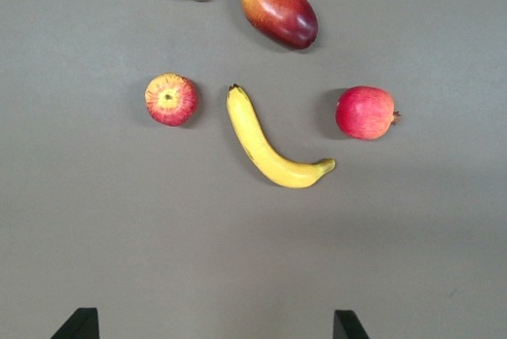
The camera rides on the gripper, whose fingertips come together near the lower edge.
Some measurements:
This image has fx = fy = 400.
To reach the banana at pixel (x=291, y=174), the hand has to go right.
In gripper coordinates, the offset from the fingertips to the red apple at pixel (x=172, y=98) is 0.082 m left, 0.138 m up and 0.383 m forward.
The z-distance from the camera to the banana at pixel (x=291, y=174) is 0.579 m.
